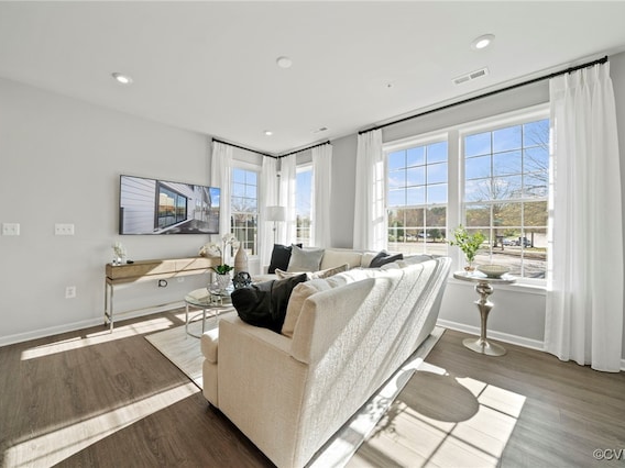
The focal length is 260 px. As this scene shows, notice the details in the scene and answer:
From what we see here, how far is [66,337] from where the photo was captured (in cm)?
283

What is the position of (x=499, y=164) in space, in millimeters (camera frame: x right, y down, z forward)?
(2139, -801, 3035)

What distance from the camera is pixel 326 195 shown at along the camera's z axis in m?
4.45

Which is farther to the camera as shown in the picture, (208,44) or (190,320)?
(190,320)

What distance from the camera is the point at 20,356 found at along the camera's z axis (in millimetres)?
2405

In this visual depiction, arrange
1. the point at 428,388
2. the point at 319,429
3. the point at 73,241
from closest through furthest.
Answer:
1. the point at 319,429
2. the point at 428,388
3. the point at 73,241

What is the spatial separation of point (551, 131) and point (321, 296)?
302cm

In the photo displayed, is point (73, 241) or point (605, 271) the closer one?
point (605, 271)

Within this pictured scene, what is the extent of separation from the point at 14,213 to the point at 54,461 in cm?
264

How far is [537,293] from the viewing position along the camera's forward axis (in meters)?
2.71

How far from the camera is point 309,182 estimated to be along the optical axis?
16.6ft

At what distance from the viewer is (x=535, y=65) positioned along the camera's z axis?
2.49 meters

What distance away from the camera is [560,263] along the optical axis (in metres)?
2.53

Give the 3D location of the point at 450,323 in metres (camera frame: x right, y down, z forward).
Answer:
(1.69, 1.10, 3.24)

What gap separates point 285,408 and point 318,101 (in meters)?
3.10

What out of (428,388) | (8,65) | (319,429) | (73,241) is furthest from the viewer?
(73,241)

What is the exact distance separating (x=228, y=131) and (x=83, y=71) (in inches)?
70.9

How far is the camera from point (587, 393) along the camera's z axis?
1956mm

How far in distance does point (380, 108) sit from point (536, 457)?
3.40 meters

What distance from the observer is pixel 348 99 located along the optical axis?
3120 millimetres

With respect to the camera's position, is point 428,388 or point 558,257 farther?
point 558,257

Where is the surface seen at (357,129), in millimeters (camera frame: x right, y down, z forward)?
(679, -1606, 4027)

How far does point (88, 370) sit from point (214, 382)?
137 cm
